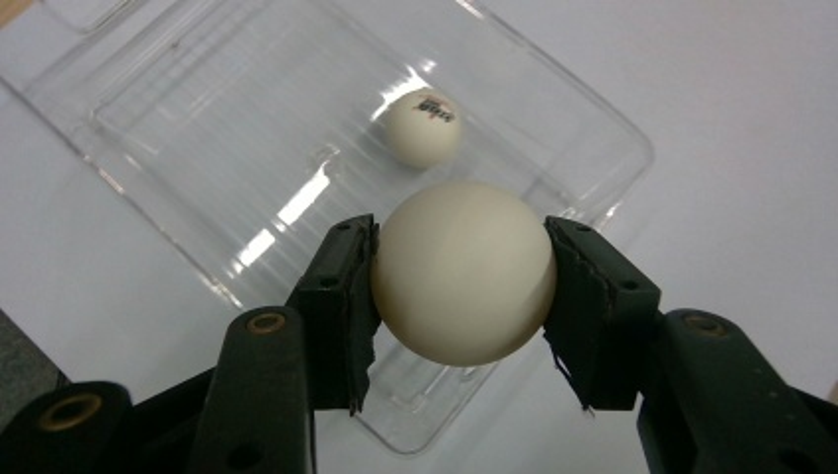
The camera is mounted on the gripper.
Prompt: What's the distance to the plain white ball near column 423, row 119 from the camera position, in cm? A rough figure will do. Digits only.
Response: 21

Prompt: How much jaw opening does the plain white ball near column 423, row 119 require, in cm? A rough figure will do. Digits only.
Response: 4

